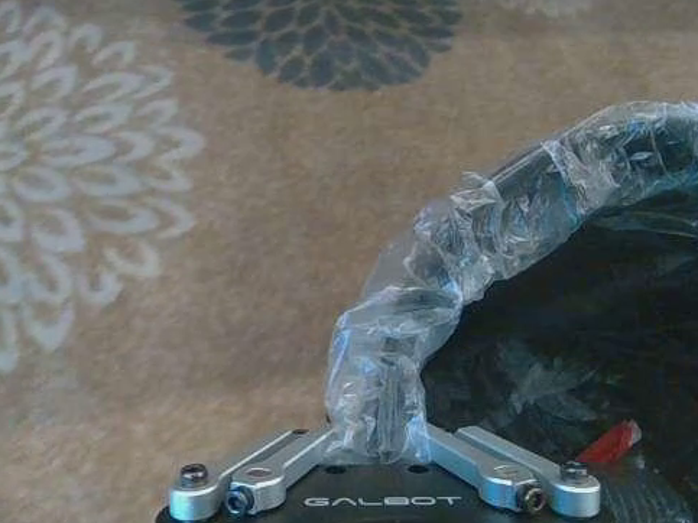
Which is the far one, the spot at (360, 253) or the spot at (515, 117)? Answer: The spot at (515, 117)
Which is the far one, the spot at (120, 428) or the spot at (91, 106)? Answer: The spot at (91, 106)
From the camera, how far is the spot at (54, 22)? A rough figure will do. Answer: 64 cm
Range to the spot at (331, 46)? A rough figure will do. Answer: 70 cm
At what distance from the camera does the spot at (437, 98) appear? A rough figure will do. Answer: 69 cm
Give me the direct distance from the spot at (360, 253) to the spot at (331, 46). A rough figure will do. Answer: 29 cm
